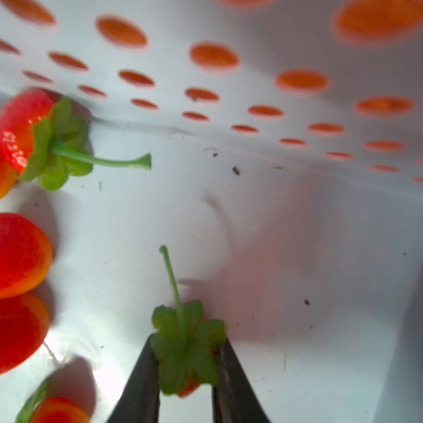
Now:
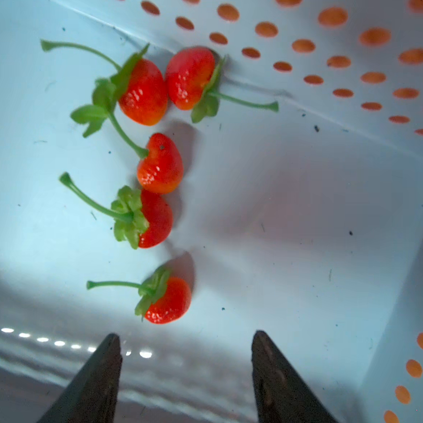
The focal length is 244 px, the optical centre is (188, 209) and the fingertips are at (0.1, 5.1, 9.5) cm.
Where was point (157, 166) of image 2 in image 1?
out of view
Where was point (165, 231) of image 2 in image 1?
[34, 341]
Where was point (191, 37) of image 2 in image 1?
[28, 77]
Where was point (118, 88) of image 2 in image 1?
out of view
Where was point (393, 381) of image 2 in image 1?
out of view
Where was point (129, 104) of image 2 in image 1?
out of view
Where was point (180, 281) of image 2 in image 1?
[63, 409]
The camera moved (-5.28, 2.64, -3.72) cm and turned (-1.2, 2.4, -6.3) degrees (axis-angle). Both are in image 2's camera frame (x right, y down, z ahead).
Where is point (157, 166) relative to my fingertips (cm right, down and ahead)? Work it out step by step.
Match in image 1: out of view, so can't triangulate
Depth ≈ 11.2 cm
Right of the camera ≈ -1.4 cm
Down from the camera ≈ -1.8 cm
From the fingertips = (right, down, depth) − fingertips = (-1.4, -1.8, 11.2) − (0.1, 5.1, 9.5) = (-1.5, -6.9, 1.7) cm
If I closed now, would that point be between the fingertips? no
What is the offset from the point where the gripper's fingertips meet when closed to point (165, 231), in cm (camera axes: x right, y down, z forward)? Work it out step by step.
Match in image 1: (34, 341)
Lens distortion: small
With the camera's turn undone = (34, 341) rotated by (1.2, -2.4, 6.3) degrees = (7, 320)
Parallax in x = 7 − 165 = -158 px
Pixels from centre = 7 − 188 = -181 px
Depth = (focal length × move right − pixels from centre × move ahead) ÷ parallax = (244 × (-5.28) − (-181) × (-3.72)) ÷ (-158) = (-1288.32 − 673.32) ÷ (-158) = -1961.64 ÷ (-158) = 12.4 cm
Right of the camera = (x − centre x) × depth ÷ focal length = (165 − 188) × 12.4 ÷ 244 = -1.2 cm
Down from the camera = (y − centre y) × depth ÷ focal length = (231 − 209) × 12.4 ÷ 244 = 1.1 cm
From the fingertips = (right, down, depth) − fingertips = (-1.2, 1.1, 12.4) − (0.1, 5.1, 9.5) = (-1.3, -4.0, 2.9) cm
If I closed now, would that point be between the fingertips? no
